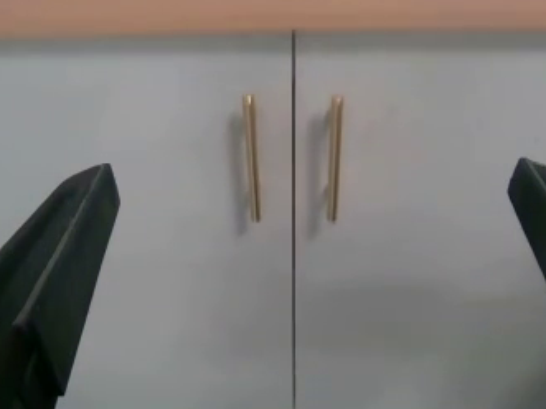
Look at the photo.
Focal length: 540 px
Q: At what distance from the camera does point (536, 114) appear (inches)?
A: 20.3 in
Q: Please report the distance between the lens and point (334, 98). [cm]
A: 48.7 cm
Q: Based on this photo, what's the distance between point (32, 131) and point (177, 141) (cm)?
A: 14.8 cm
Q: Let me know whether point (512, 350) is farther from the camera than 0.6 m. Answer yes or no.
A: yes
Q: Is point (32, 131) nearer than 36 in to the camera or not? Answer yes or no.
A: yes
